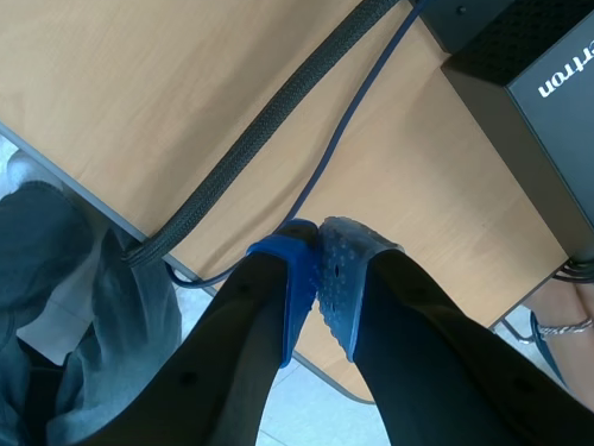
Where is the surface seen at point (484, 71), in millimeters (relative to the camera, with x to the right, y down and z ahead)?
(109, -89, 277)

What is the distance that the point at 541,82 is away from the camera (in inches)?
10.08

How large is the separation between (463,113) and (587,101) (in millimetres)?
84

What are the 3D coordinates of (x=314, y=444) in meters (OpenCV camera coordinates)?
(0.055, 0.712, 1.506)

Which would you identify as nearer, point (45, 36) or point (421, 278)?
point (421, 278)

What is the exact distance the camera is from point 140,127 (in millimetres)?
299

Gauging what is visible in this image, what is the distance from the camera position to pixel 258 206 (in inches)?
13.35

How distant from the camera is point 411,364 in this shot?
86 mm

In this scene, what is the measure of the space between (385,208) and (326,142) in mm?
74

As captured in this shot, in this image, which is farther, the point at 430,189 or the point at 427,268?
the point at 427,268

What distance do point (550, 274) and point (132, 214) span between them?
14.12 inches

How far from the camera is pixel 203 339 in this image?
0.075 metres

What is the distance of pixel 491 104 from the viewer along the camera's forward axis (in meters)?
0.289

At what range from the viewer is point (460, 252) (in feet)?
1.293

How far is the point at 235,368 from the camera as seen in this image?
0.228 ft

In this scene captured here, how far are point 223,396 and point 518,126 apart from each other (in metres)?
0.271

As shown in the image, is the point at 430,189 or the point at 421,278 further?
the point at 430,189
